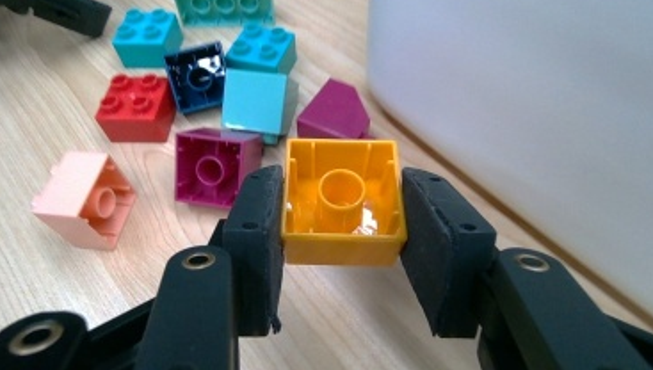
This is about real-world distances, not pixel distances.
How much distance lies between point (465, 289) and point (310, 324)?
0.09 metres

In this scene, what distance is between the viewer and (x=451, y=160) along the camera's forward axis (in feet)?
0.60

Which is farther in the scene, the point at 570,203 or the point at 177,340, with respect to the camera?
the point at 570,203

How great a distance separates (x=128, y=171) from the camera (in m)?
0.19

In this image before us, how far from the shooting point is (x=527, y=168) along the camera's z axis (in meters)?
0.15

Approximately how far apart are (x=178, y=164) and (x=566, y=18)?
0.15 metres

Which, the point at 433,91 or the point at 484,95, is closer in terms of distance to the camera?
the point at 484,95

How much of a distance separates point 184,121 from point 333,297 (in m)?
0.13

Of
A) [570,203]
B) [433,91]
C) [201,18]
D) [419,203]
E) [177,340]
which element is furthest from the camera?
[201,18]

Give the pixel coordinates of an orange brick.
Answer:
(344, 203)

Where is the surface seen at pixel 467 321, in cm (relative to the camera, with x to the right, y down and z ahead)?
(2.9, 2.8, 8.0)

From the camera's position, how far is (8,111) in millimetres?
220

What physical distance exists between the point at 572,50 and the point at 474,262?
0.242ft

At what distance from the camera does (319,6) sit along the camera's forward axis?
0.28 meters

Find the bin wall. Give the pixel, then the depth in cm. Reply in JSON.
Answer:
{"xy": [538, 98], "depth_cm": 12.6}

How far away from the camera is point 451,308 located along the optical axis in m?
0.08

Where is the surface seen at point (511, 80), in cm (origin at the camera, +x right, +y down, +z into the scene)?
(6.1, -3.5, 13.0)

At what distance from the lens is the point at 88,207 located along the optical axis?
15.7 cm

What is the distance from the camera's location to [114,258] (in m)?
0.17
